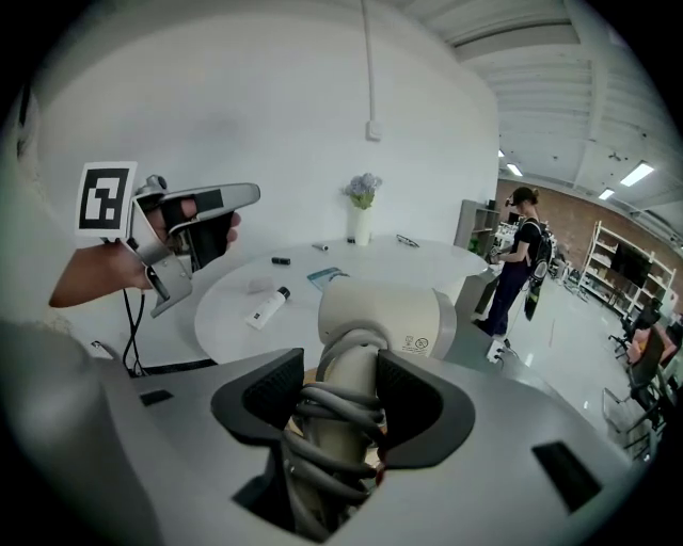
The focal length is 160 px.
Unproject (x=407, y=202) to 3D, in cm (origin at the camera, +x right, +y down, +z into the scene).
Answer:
(42.9, -44.8, 93.3)

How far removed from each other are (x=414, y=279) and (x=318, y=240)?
0.518 metres

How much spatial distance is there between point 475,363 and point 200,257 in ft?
4.934

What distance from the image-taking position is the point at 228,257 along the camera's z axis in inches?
26.24

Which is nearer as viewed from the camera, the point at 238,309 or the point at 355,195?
the point at 238,309

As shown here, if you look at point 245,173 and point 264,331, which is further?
point 245,173

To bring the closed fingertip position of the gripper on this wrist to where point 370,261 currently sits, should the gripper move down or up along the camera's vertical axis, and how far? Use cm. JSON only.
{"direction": "up", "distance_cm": 9.3}

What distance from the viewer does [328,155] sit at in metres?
0.649

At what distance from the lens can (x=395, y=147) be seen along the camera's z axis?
74.4 centimetres

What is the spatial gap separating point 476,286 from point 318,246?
1.367 meters

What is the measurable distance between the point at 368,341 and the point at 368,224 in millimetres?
683

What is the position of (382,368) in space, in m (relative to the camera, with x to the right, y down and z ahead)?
(0.028, 0.063, 0.094)

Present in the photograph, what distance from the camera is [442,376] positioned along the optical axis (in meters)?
0.061

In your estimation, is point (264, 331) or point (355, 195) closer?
point (264, 331)

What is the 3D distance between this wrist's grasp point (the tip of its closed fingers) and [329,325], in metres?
0.017

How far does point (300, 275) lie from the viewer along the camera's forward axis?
0.509 meters

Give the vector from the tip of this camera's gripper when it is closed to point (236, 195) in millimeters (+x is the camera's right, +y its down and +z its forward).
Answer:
(-103, -134, 37)

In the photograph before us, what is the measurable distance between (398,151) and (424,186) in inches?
12.01

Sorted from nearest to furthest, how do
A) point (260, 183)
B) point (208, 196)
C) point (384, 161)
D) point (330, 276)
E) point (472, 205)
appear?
point (208, 196), point (330, 276), point (260, 183), point (384, 161), point (472, 205)

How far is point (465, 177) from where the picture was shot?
105.8 cm

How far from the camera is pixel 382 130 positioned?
2.110ft

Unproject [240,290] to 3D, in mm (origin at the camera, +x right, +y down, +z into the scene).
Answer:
(-293, 54, 430)

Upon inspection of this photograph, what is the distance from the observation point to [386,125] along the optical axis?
0.667m

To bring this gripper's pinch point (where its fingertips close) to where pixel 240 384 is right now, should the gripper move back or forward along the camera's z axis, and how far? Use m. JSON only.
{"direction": "back", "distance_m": 0.051}

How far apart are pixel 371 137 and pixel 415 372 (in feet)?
3.066

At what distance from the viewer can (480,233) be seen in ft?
4.210

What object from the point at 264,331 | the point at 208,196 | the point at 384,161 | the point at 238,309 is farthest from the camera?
the point at 384,161
